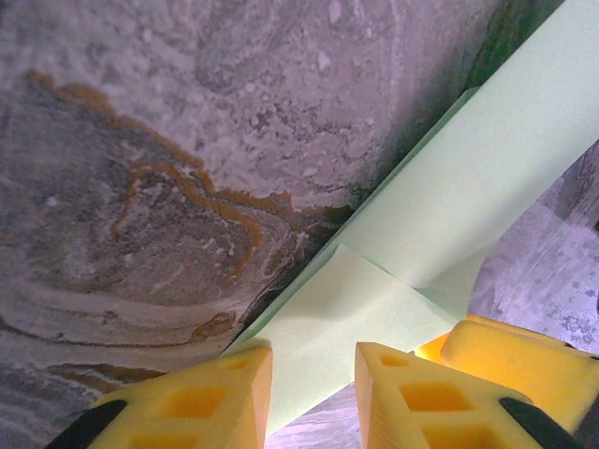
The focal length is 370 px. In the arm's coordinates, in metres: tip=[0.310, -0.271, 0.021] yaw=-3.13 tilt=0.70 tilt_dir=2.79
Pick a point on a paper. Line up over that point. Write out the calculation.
Paper: pixel (429, 226)
Going straight down, the gripper lands at: (300, 352)
Offset right in the picture ~ 0.042 m
Offset up in the picture ~ 0.022 m
Picture right, in the arm's axes = (cos(yaw), sin(yaw)) = (cos(-3.13), sin(-3.13)) = (-1.000, -0.012)
Picture up, in the arm's axes = (-sin(yaw), cos(yaw)) = (0.012, -1.000)
Move = offset right * picture right + offset up * picture up = 0.042 * (-1.000, -0.012) + 0.022 * (0.012, -1.000) = (-0.042, -0.023) m
New position = tip + move = (0.310, -0.271) + (-0.042, -0.023) = (0.268, -0.294) m
Length of the move = sqrt((-0.042)**2 + (-0.023)**2) = 0.048 m
Lined up before the move (within 0.02 m)? 0.048 >= 0.02, so no
